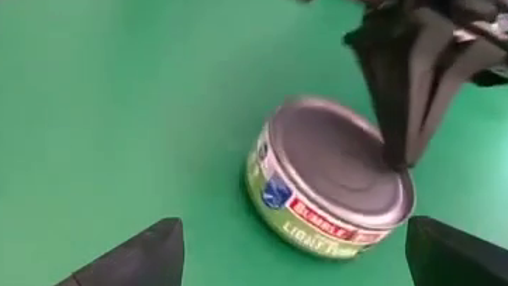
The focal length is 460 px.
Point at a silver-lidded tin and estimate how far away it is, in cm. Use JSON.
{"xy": [331, 179], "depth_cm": 21.3}
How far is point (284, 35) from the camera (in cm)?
36.8
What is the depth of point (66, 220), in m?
0.192
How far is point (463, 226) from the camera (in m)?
0.288
